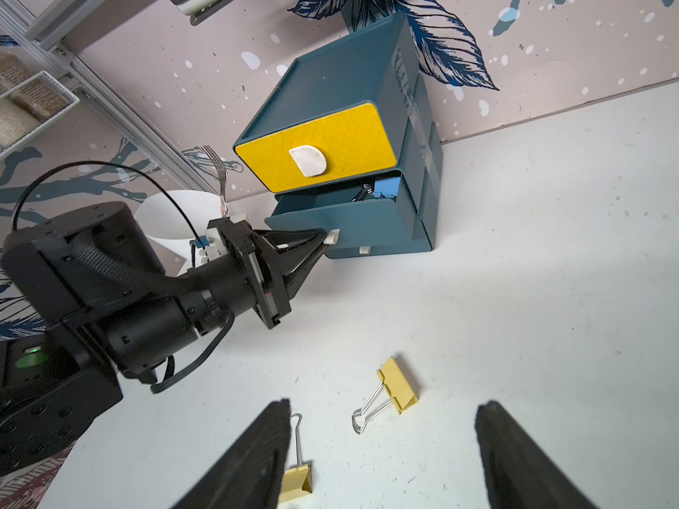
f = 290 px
Prompt: Move the jaws to point at the drawer @ [332, 107]: how far each way?
Response: Left: 5 centimetres, up: 8 centimetres.

Prompt: how far do I still have to push forward to be even with the yellow clip @ [392, 378]
Response: 17 centimetres.

Prompt: How far should you strafe to line up with the yellow clip @ [392, 378]?
Response: Right: 1 centimetre.

Prompt: How much further along its pointing direction must the tool tip go to reach the level of the drawer @ [332, 107]?
Response: 25 centimetres.

